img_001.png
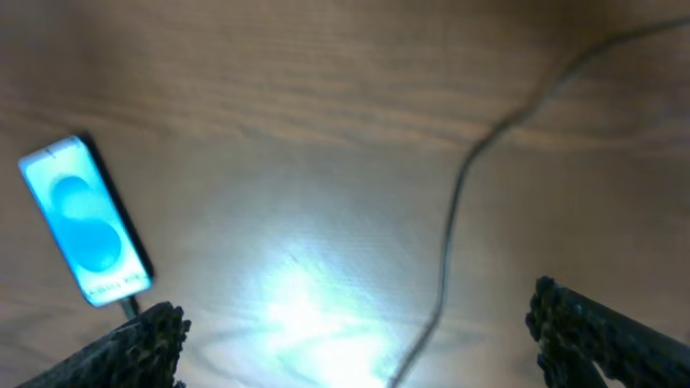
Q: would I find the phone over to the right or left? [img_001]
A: left
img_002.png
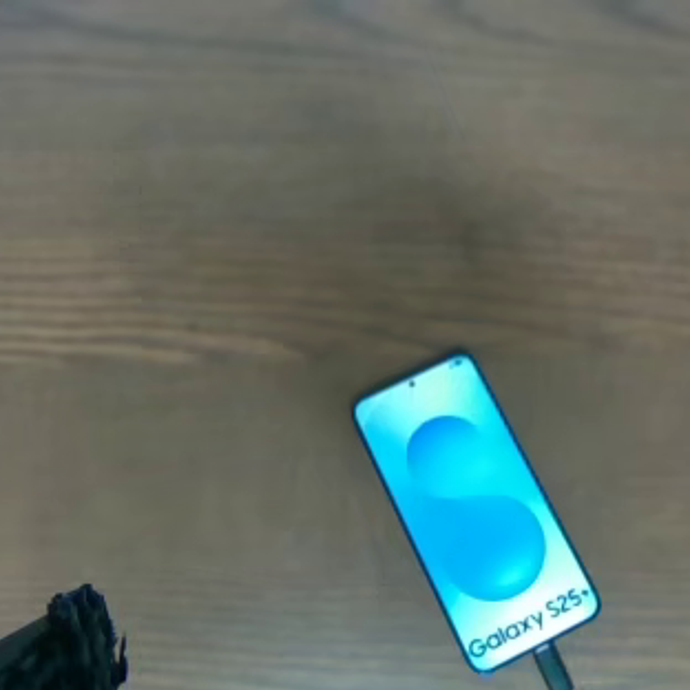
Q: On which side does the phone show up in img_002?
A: right
